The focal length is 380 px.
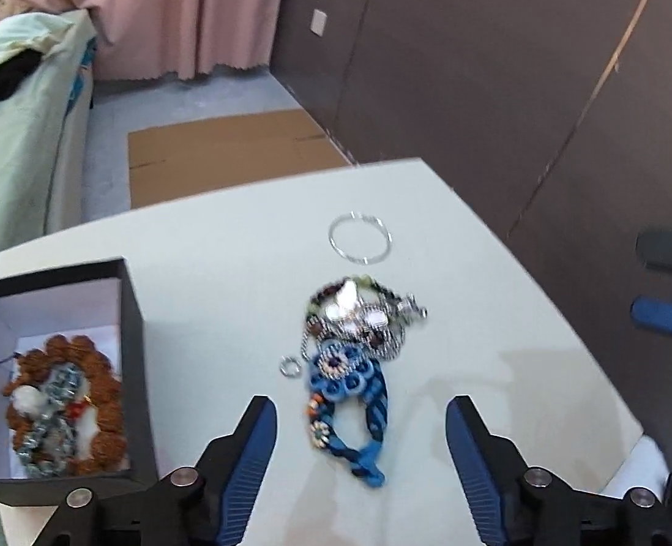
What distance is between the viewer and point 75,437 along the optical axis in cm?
14.5

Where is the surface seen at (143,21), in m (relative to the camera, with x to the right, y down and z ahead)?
(-0.753, -0.989, 1.078)

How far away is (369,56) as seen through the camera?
959mm

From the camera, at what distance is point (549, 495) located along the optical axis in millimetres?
58

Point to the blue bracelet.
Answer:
[350,407]

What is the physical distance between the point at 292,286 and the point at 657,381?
63.2cm

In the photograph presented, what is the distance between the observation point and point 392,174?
373 mm

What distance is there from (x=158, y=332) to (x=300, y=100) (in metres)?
1.392

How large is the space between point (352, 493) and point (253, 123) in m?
1.298

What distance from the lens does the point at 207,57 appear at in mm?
1342

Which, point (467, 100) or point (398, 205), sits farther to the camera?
point (467, 100)

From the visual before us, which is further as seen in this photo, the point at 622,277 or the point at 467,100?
the point at 467,100

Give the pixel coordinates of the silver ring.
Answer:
(360, 237)

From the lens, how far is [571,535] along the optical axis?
0.149 feet

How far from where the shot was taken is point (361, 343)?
0.771 feet

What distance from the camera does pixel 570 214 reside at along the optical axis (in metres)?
0.573

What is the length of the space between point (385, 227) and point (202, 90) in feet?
4.745

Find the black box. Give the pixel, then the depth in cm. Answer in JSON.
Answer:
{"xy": [50, 382], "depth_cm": 16.7}

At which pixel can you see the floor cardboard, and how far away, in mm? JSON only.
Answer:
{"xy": [221, 156], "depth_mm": 1093}

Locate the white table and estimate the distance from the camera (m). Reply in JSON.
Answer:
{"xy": [234, 278], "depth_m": 0.257}

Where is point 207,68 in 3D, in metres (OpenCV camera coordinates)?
(-0.559, -0.888, 1.393)
